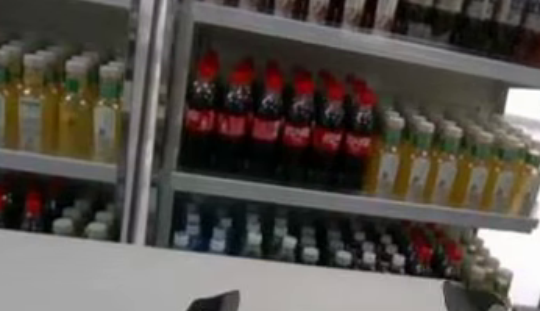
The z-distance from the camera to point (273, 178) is 117.7 centimetres.
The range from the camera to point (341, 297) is 57.3 centimetres.
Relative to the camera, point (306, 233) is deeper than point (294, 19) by 19.6 centimetres.
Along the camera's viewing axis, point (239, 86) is 113.6 centimetres out.
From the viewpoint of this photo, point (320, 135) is 115.0 centimetres away.
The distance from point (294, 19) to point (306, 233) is 52.6 centimetres.
